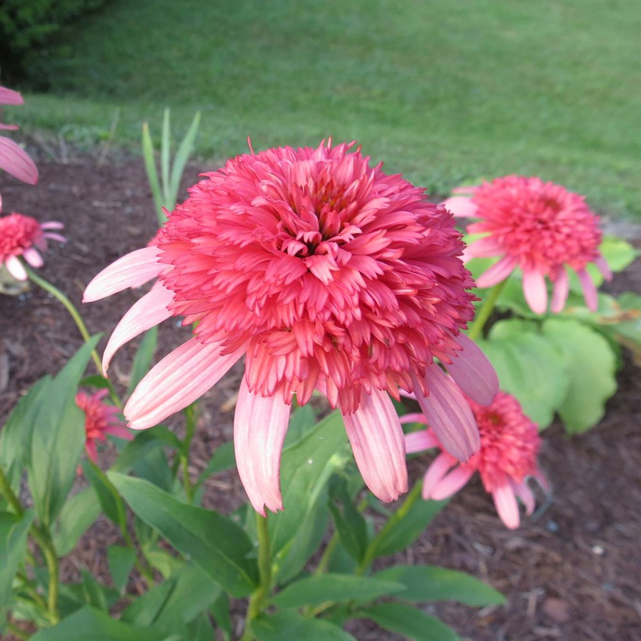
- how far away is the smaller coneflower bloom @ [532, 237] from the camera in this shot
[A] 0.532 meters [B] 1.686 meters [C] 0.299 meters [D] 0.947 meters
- C
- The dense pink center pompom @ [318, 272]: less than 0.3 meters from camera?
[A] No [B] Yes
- B
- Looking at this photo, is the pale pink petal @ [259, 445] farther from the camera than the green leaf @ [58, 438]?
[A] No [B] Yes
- A
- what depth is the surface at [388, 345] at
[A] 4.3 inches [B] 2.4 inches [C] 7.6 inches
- C
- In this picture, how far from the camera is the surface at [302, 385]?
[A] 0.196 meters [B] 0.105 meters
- A
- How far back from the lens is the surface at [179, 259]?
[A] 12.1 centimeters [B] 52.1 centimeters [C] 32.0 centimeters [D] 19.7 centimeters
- D
